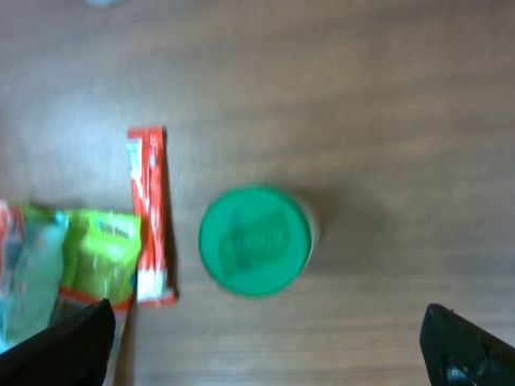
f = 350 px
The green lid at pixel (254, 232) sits 10.3cm from the gripper's fingertips.
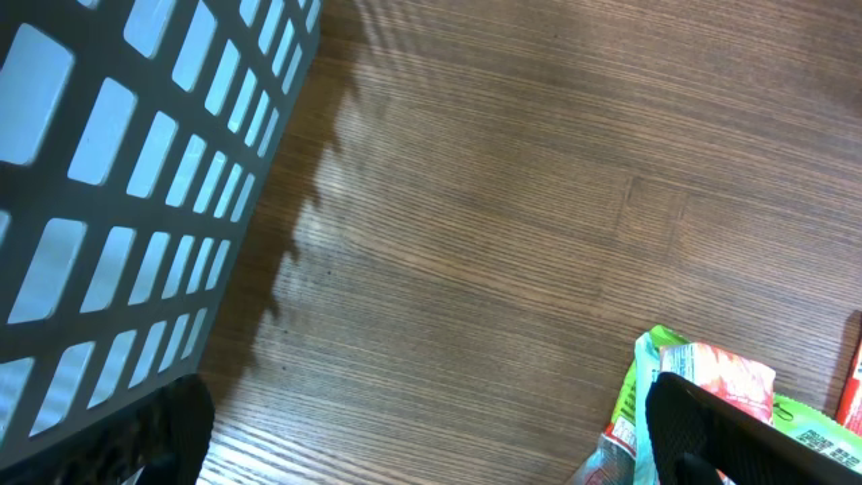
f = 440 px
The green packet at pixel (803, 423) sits 27.5cm from the gripper's fingertips.
